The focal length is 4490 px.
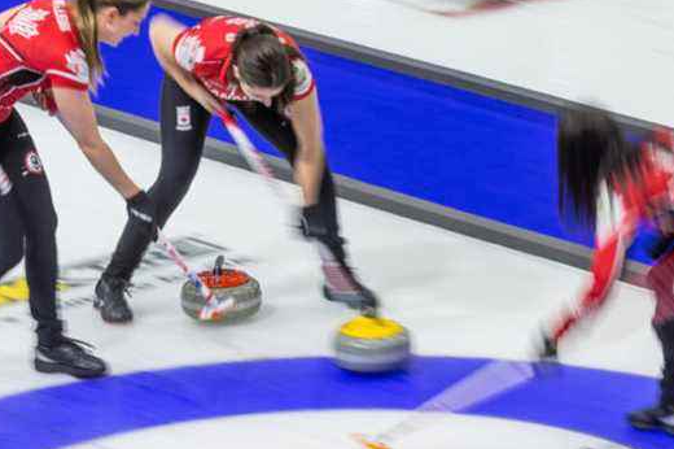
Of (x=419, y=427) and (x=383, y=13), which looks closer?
(x=419, y=427)

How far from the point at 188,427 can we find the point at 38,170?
97cm

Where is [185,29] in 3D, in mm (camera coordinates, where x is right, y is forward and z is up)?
(-514, 15295, 664)

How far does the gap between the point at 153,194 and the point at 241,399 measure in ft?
4.66

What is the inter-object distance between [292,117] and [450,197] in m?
3.00

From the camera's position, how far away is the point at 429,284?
16889mm

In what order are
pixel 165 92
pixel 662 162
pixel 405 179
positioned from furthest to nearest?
1. pixel 405 179
2. pixel 165 92
3. pixel 662 162

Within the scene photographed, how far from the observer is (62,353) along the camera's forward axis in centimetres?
1485

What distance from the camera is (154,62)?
20.1 metres

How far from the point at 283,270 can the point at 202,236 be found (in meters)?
0.76

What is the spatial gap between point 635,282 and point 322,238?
5.23ft

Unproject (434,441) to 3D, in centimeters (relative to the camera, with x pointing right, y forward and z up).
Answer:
(30, 1399, -68)

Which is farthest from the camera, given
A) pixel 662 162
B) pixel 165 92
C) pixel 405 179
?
pixel 405 179

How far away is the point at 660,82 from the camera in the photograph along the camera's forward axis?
19.0 meters

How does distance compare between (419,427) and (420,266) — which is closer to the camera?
(419,427)

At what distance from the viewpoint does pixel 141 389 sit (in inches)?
581

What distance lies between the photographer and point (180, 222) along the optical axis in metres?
18.1

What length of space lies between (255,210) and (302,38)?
1.04 metres

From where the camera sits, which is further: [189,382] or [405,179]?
[405,179]

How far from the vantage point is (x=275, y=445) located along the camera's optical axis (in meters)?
13.9

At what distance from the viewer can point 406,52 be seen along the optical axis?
63.6ft

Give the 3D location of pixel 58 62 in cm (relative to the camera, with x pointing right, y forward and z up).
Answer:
(-86, 1384, 50)

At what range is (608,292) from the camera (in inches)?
495
